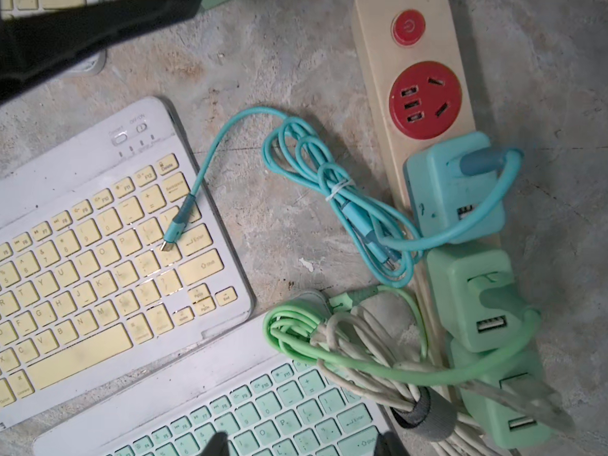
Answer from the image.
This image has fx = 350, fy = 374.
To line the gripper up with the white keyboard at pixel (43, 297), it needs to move 181mm left.
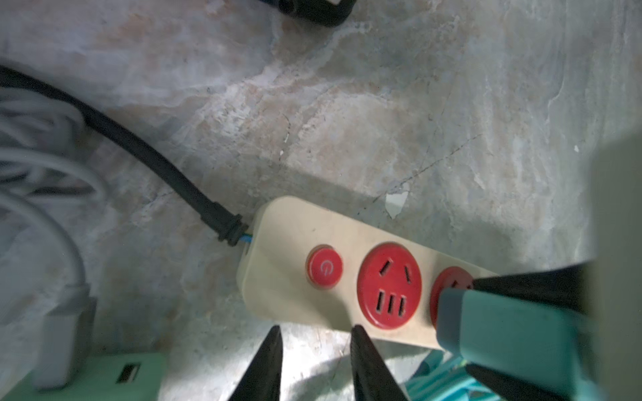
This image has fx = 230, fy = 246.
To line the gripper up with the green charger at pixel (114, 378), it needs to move 69mm left.
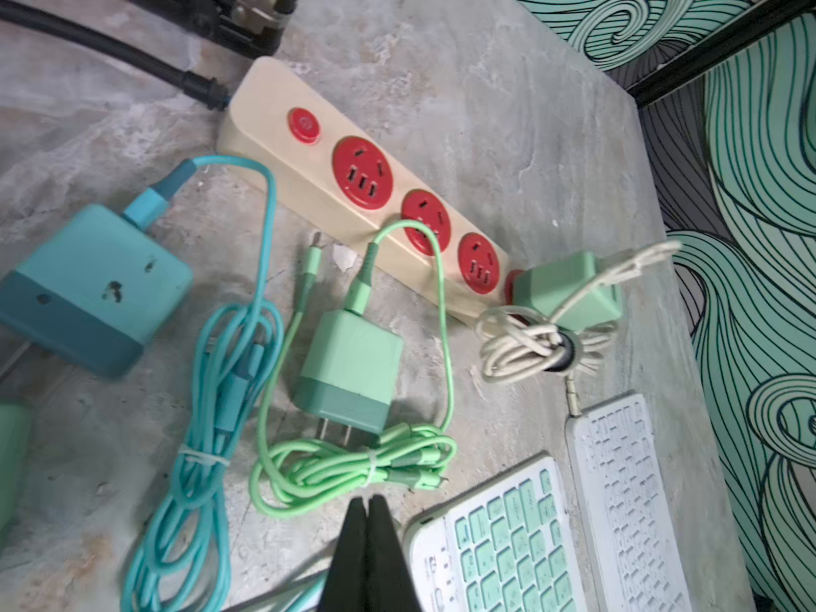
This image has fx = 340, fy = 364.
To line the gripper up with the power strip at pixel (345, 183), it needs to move 11mm left.
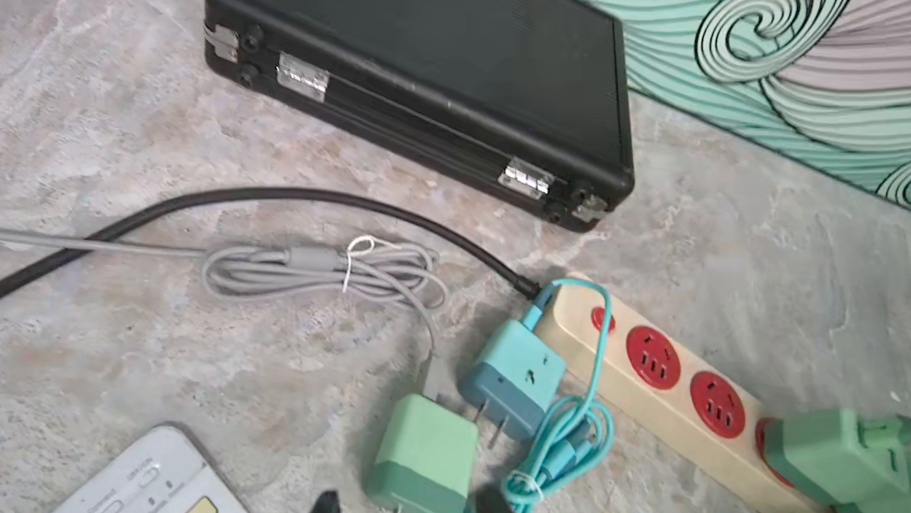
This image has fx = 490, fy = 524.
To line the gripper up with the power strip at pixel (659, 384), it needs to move 147mm right.
